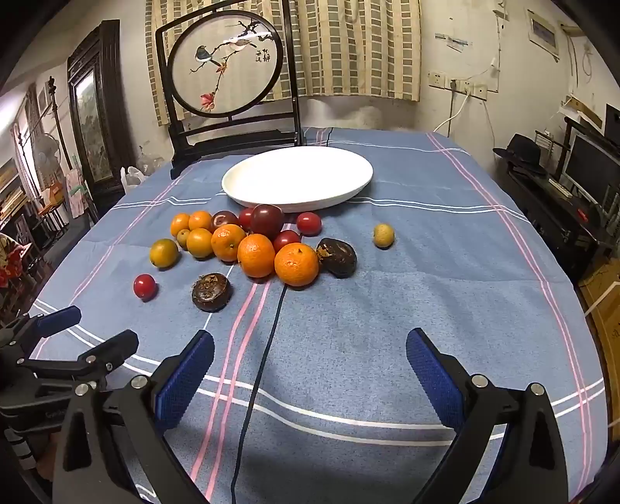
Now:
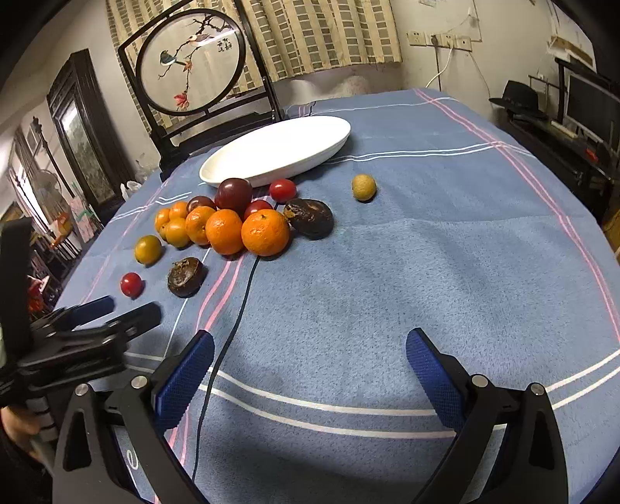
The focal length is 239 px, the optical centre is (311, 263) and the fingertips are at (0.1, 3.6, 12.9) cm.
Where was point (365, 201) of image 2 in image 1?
[383, 248]
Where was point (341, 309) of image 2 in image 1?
[364, 344]
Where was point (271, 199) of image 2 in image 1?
[296, 228]
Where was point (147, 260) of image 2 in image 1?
[162, 264]
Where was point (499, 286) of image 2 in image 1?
[484, 336]
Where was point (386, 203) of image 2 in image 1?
[401, 254]
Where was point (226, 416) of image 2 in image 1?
[269, 429]
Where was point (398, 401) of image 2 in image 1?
[407, 417]
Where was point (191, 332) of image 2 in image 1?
[221, 348]
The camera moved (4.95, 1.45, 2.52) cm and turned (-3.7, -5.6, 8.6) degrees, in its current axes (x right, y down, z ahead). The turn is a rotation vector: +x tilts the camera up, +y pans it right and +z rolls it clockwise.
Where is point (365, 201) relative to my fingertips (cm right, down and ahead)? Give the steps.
In image 1: (383, 248)
Lens distortion: small
Without the rotation = (383, 248) rotated by (3.7, 5.6, -8.6) degrees = (406, 219)
Shift in x = 406 - 365 = 41 px
Pixels from centre = 406 - 311 = 95 px
Depth = (focal length · move right - pixels from centre · move ahead) / shift = (239 · 4.95 - 95 · 2.52) / 41 = (1183.05 - 239.4) / 41 = 943.65 / 41 = 23.0 cm
Right of the camera ≈ 5.5 cm
Down from the camera ≈ -6.2 cm
From the fingertips = (right, down, depth) - fingertips = (5.5, -6.2, 23.0) - (0.1, 3.6, 12.9) = (5.4, -9.8, 10.1) cm
Between the fingers? no
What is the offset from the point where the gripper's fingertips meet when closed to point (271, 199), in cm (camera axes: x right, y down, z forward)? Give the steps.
In image 1: (296, 228)
Lens distortion: small
Without the rotation = (296, 228) rotated by (3.7, 5.6, -8.6) degrees = (313, 213)
Shift in x = 313 - 271 = 42 px
Pixels from centre = 313 - 311 = 2 px
Depth = (focal length · move right - pixels from centre · move ahead) / shift = (239 · 4.95 - 2 · 2.52) / 42 = (1183.05 - 5.04) / 42 = 1178.01 / 42 = 28.0 cm
Right of the camera ≈ -4.9 cm
Down from the camera ≈ -7.8 cm
From the fingertips = (right, down, depth) - fingertips = (-4.9, -7.8, 28.0) - (0.1, 3.6, 12.9) = (-5.0, -11.4, 15.1) cm
Between the fingers? no
